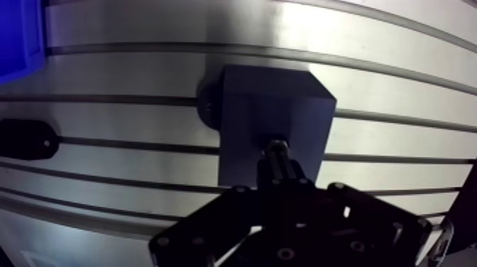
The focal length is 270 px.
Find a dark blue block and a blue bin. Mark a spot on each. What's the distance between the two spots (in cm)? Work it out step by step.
Dark blue block: pixel (279, 104), depth ≈ 16.8 cm
Blue bin: pixel (28, 50), depth ≈ 18.4 cm
Offset across the image ≈ 21.5 cm
Depth offset = 18.4 − 16.8 = 1.6 cm
Distance = √(offset across the image² + depth offset²) = √(21.5² + 1.6²) = 21.6 cm
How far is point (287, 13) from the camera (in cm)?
20.5
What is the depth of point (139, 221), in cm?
32.1
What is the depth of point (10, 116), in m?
0.25
